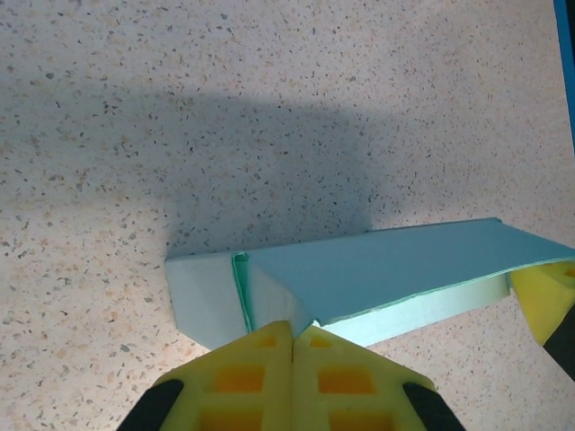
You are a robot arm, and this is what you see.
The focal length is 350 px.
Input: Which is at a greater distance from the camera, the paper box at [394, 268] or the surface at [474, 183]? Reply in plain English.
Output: The more distant is the surface at [474, 183].
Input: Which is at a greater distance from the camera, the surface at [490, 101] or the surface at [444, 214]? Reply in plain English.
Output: The more distant is the surface at [490, 101].
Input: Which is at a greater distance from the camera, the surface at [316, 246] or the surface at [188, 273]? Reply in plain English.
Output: The more distant is the surface at [188, 273].
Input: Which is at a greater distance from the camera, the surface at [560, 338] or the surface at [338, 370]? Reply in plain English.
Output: The more distant is the surface at [560, 338].
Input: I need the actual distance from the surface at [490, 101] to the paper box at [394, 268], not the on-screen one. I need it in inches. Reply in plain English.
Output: It's about 13.6 inches.
